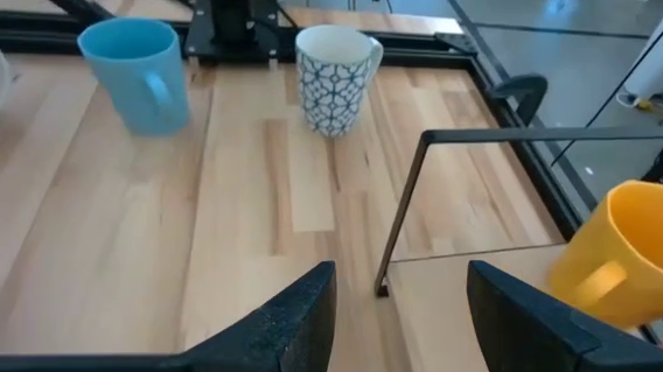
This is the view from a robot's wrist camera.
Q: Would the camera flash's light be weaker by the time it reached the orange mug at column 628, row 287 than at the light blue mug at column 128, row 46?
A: no
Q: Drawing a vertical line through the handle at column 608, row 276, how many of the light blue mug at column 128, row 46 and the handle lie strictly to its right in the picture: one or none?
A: none
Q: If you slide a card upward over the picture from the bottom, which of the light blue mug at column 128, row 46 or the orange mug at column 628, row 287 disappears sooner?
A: the orange mug
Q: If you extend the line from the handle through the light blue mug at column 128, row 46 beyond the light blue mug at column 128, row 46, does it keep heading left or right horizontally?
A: left
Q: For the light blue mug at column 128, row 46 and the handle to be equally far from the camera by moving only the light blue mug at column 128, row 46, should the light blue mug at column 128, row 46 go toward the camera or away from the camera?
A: toward the camera
